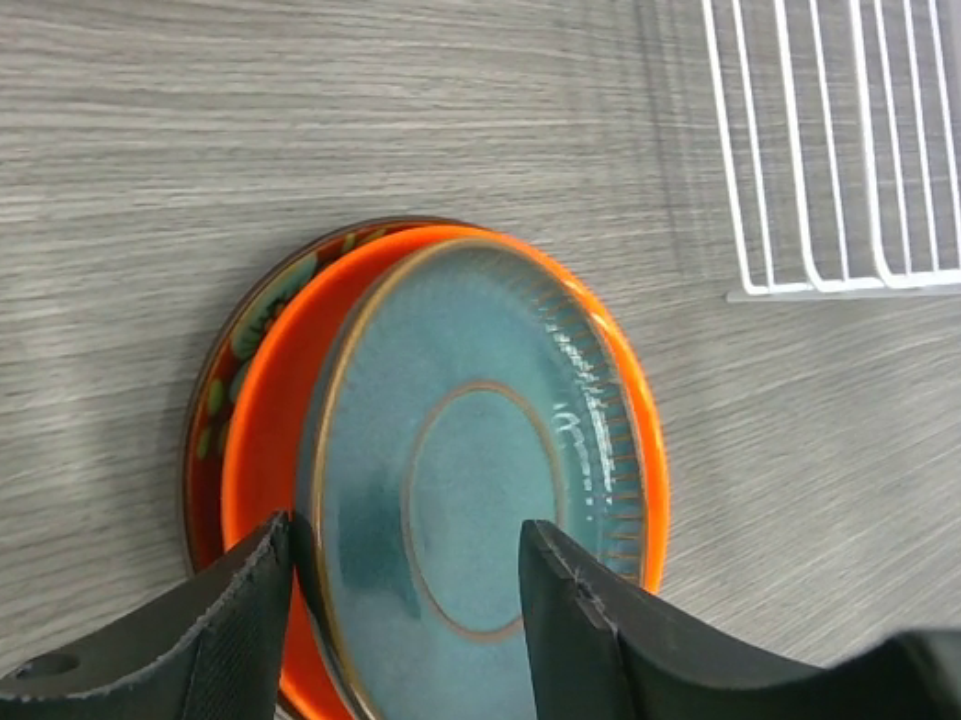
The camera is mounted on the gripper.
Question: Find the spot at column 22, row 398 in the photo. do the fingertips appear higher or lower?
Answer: lower

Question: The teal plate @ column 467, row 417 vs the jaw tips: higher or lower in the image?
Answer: higher

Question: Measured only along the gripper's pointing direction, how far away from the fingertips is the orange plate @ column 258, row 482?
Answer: approximately 17 millimeters

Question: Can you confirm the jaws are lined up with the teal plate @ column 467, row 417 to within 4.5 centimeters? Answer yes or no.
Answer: yes

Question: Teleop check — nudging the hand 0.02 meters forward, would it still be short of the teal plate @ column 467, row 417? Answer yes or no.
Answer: yes

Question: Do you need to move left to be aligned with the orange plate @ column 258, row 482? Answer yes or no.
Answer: yes

